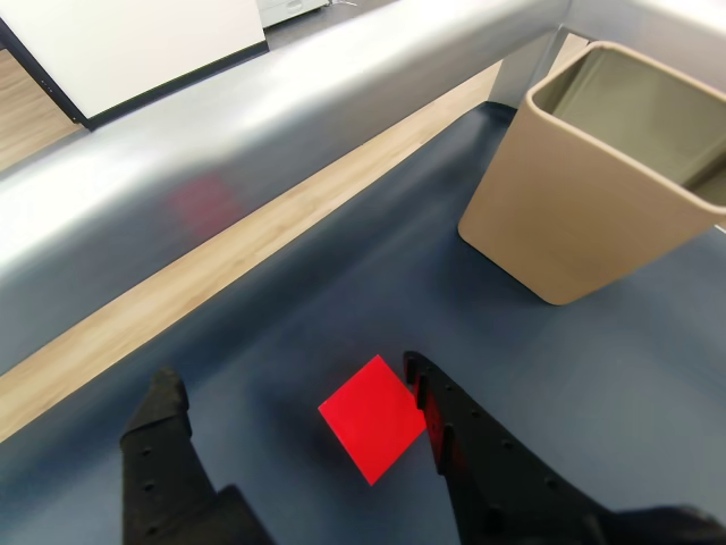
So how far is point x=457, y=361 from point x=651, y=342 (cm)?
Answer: 10.9 cm
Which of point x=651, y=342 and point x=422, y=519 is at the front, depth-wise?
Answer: point x=422, y=519
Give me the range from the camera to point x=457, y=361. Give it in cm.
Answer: 22.8 cm
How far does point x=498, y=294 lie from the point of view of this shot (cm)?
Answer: 25.1 cm
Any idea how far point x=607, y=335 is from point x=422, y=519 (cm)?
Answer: 13.1 cm
